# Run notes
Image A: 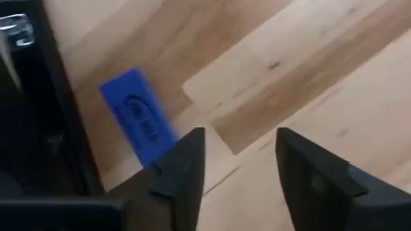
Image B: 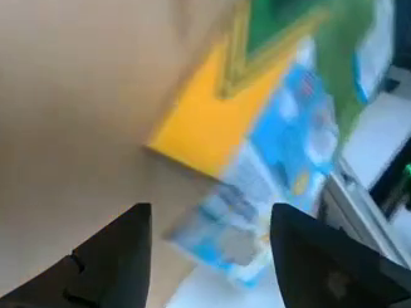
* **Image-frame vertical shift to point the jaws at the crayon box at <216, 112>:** up
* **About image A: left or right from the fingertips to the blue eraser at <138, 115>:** left
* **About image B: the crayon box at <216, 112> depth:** 132 mm
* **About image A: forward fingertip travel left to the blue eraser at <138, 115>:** 26 mm
